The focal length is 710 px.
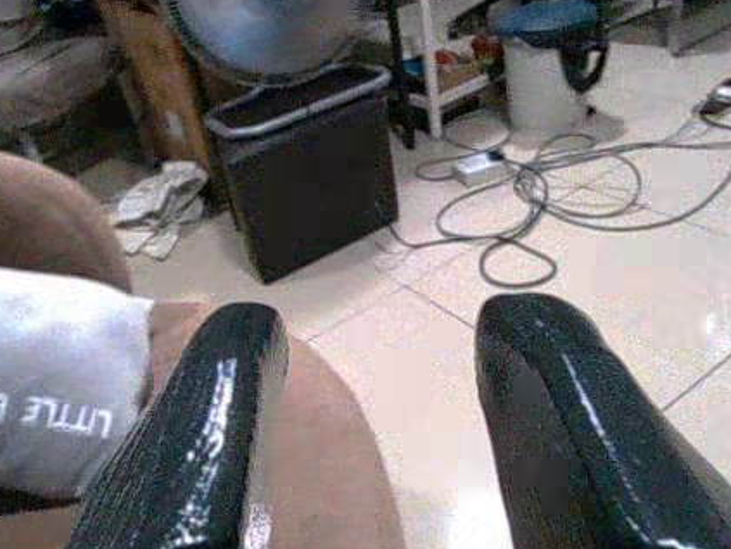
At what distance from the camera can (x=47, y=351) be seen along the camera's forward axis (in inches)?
23.33

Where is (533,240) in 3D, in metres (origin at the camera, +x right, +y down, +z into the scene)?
(0.345, -0.071, 1.503)

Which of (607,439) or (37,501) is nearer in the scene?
(607,439)

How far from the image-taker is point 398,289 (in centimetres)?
143.7

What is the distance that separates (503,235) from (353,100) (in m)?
0.431

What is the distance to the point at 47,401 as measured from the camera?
577 millimetres

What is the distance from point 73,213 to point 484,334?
0.794 metres

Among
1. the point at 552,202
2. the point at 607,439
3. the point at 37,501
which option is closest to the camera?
the point at 607,439

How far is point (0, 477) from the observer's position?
1.878 ft

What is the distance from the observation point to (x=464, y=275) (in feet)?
4.733

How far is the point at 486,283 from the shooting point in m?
1.412

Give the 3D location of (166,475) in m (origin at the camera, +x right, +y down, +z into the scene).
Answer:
(-0.018, 0.018, 0.062)

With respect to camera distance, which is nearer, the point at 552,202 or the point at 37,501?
the point at 37,501

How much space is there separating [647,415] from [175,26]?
145.1 cm

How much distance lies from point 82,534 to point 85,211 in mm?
824

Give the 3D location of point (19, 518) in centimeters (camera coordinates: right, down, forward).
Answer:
(-30.0, 21.2, 59.7)

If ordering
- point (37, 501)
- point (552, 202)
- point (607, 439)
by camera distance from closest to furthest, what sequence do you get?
point (607, 439) < point (37, 501) < point (552, 202)

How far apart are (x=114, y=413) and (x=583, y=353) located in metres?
0.588

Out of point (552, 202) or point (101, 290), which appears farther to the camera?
point (552, 202)

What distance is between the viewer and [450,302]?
137.8 cm

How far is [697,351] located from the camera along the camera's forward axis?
1.190 m

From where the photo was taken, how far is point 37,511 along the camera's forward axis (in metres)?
0.598

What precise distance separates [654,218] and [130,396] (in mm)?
1217
